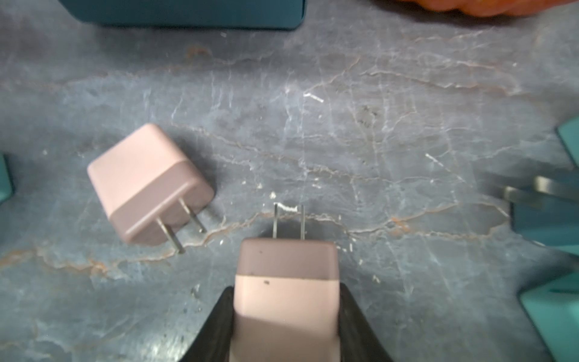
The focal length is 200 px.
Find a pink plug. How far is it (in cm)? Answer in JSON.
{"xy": [286, 267], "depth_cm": 7.8}
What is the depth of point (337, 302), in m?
0.076
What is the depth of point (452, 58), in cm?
14.6
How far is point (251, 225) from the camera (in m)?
0.112
